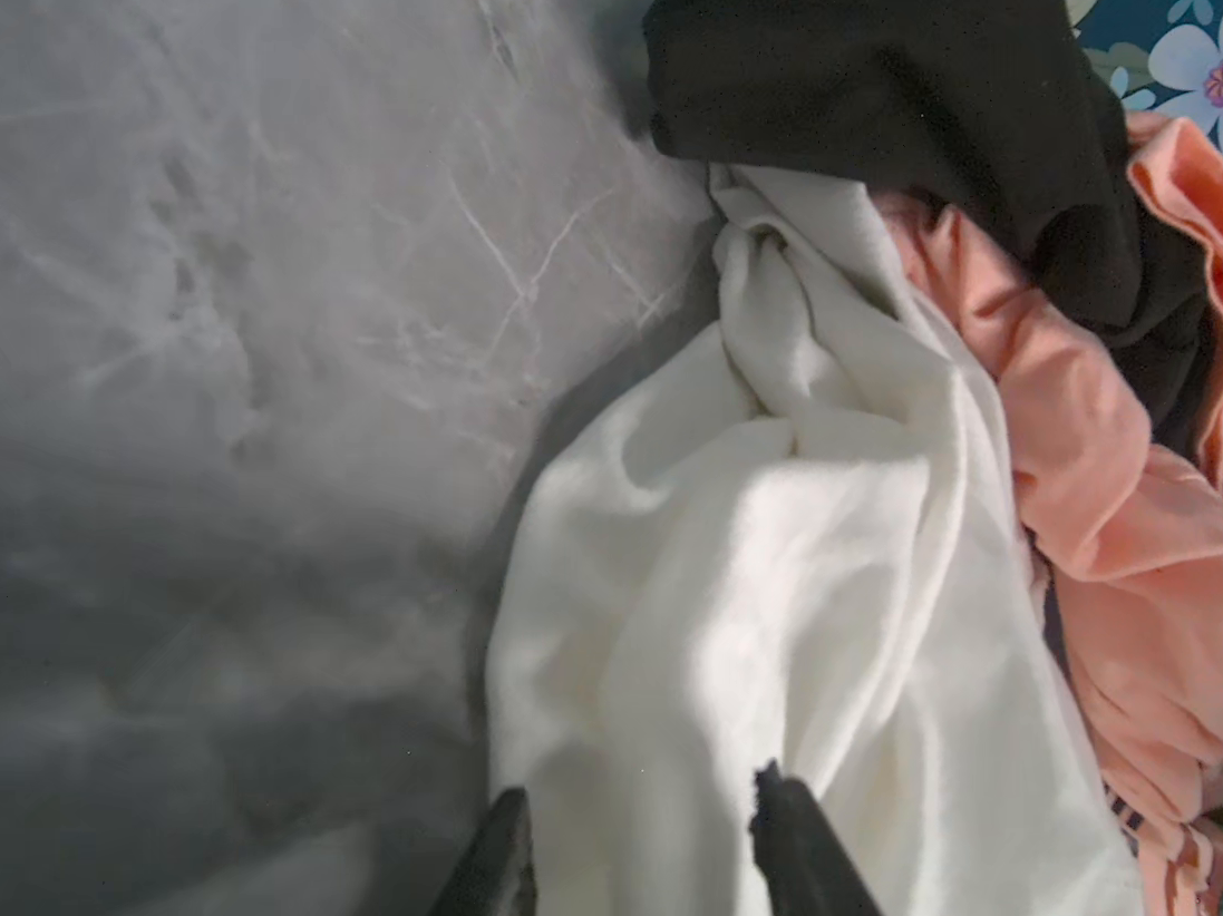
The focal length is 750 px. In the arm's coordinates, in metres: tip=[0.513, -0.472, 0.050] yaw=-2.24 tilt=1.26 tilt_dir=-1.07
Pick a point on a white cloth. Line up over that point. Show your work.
White cloth: at (766, 555)
Spot straight below the gripper: (654, 831)
Gap right in the picture ≈ 0.017 m
Gap up in the picture ≈ 0.038 m
Picture right, in the arm's axes = (cos(yaw), sin(yaw)) = (cos(-2.24), sin(-2.24)) = (-0.620, -0.784)
Picture up, in the arm's axes = (-sin(yaw), cos(yaw)) = (0.784, -0.620)
Move = gap right × picture right + gap up × picture up = 0.017 × (-0.620, -0.784) + 0.038 × (0.784, -0.620) = (0.019, -0.037) m
New position = tip + move = (0.513, -0.472) + (0.019, -0.037) = (0.532, -0.509) m
Distance to move = √(0.019² + (-0.037)²) = 0.042 m
Lined up to begin with (within 0.02 m)? 0.042 ≥ 0.02, so no
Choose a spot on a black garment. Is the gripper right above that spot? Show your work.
Black garment: at (883, 59)
Spot straight below the gripper: (654, 831)
Gap right in the picture ≈ 0.021 m
Gap up in the picture ≈ 0.134 m
Picture right, in the arm's axes = (cos(yaw), sin(yaw)) = (cos(-2.24), sin(-2.24)) = (-0.620, -0.784)
Picture up, in the arm's axes = (-sin(yaw), cos(yaw)) = (0.784, -0.620)
Move = gap right × picture right + gap up × picture up = 0.021 × (-0.620, -0.784) + 0.134 × (0.784, -0.620) = (0.092, -0.100) m
New position = tip + move = (0.513, -0.472) + (0.092, -0.100) = (0.605, -0.572) m
Distance to move = √(0.092² + (-0.100)²) = 0.136 m
Lined up (within 0.02 m)? 0.136 ≥ 0.02, so no
